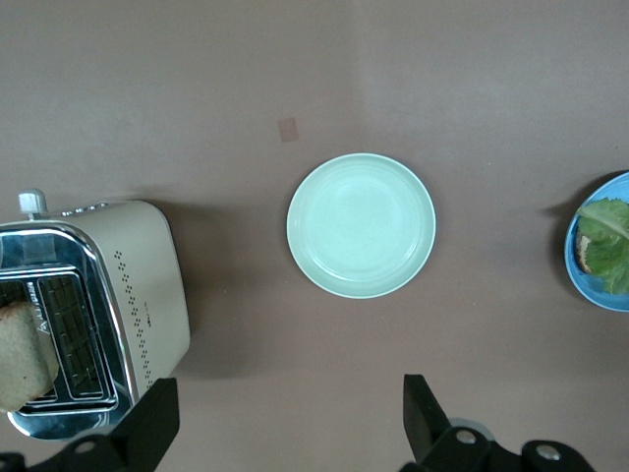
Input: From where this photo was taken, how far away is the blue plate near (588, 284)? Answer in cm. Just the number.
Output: 52.9
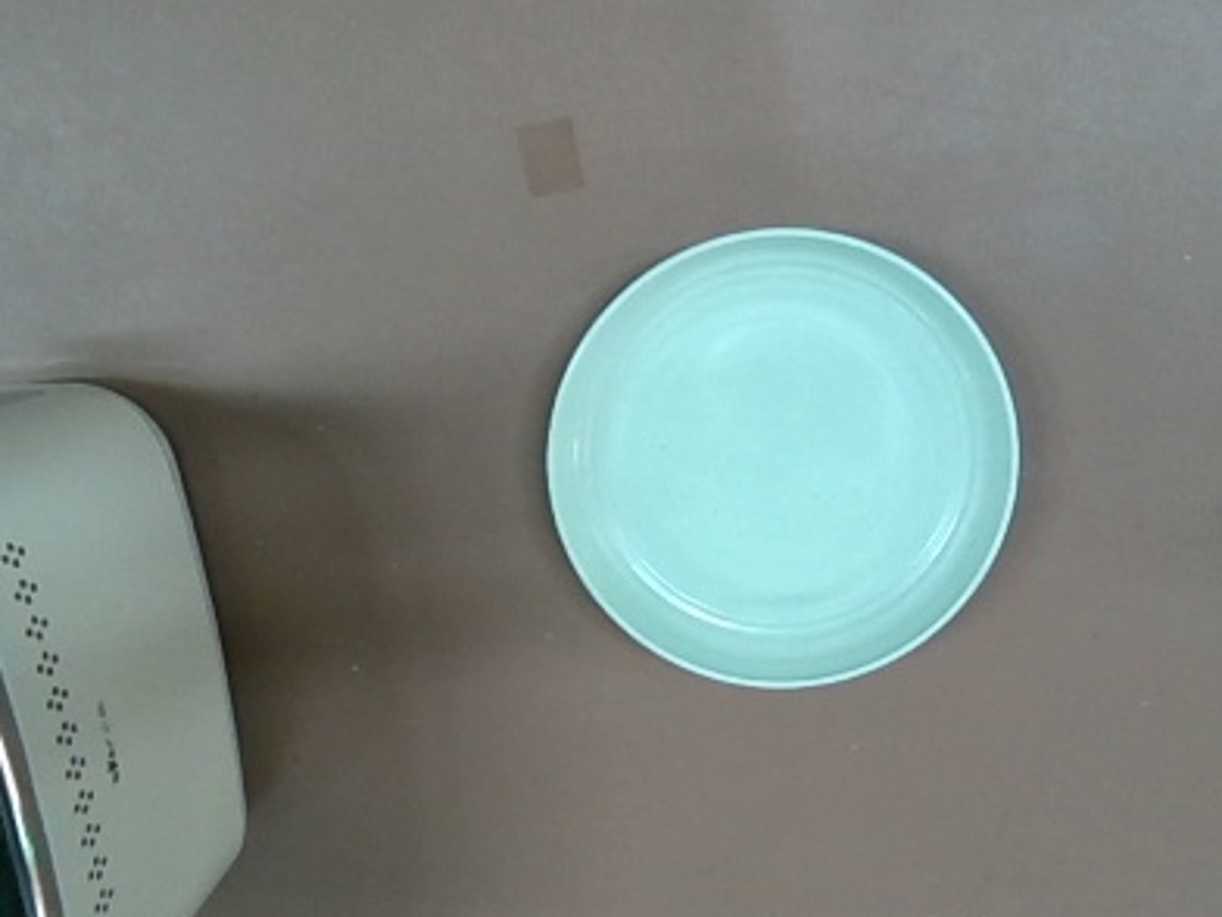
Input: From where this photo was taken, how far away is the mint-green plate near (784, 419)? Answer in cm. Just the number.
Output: 52.4
